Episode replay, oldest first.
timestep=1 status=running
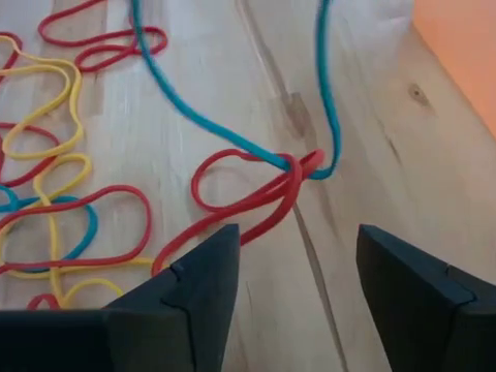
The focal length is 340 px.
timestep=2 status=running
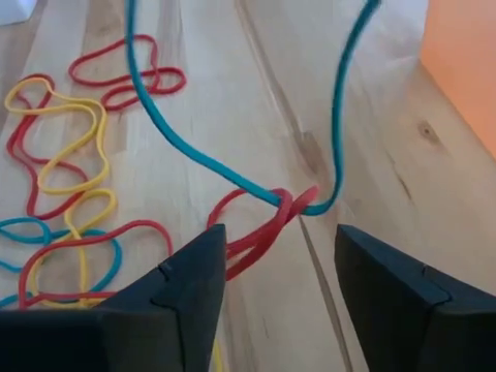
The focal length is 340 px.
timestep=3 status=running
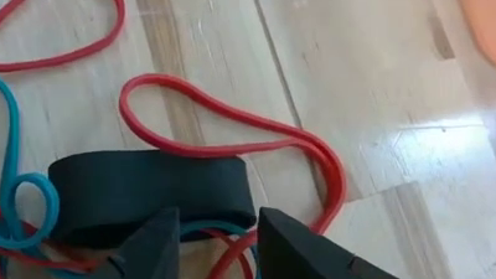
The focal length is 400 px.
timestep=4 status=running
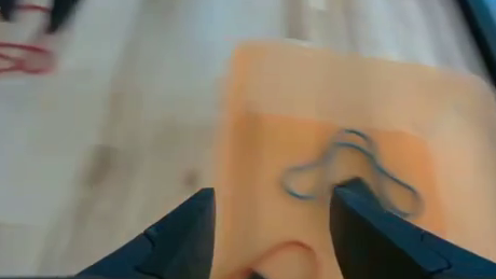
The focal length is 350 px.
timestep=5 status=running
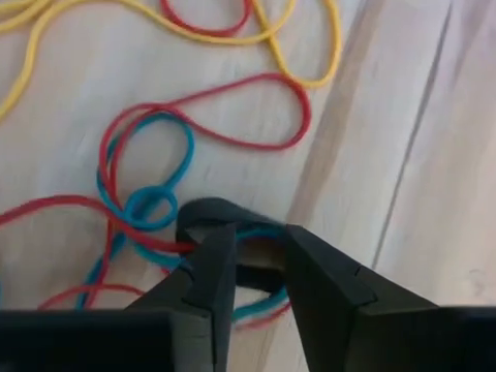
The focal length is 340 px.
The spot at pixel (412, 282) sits 5.9 inches from the camera.
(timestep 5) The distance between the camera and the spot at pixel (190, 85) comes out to 4.8 inches.
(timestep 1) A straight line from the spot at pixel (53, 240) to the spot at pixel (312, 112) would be 5.4 inches long.
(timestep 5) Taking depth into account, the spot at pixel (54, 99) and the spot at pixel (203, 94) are 2.0 inches apart.
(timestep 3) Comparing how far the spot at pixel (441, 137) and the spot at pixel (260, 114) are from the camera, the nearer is the spot at pixel (260, 114).
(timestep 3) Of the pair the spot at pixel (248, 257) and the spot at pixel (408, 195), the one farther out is the spot at pixel (408, 195).
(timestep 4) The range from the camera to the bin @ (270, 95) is 10.9 inches.
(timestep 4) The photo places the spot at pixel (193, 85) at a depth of 11.8 inches.
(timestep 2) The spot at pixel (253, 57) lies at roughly 9.6 inches from the camera.
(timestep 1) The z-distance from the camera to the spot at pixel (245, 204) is 6.0 inches.
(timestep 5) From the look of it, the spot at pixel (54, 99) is 4.3 inches from the camera.
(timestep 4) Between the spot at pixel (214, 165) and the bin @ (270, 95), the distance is 2.7 inches.
